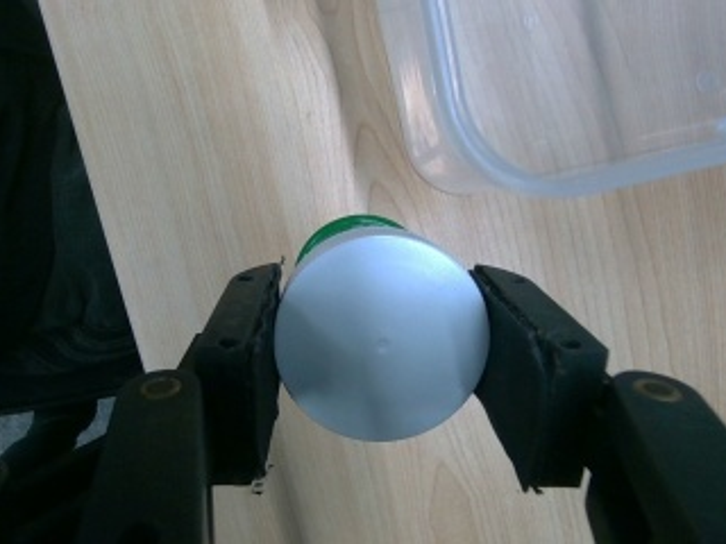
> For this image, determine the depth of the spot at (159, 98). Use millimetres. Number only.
230
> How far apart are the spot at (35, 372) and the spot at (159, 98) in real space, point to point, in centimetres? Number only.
27.8
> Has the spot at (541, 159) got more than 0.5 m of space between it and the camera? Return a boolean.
False
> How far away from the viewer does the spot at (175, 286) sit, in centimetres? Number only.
24.0
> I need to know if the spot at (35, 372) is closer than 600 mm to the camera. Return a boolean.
True
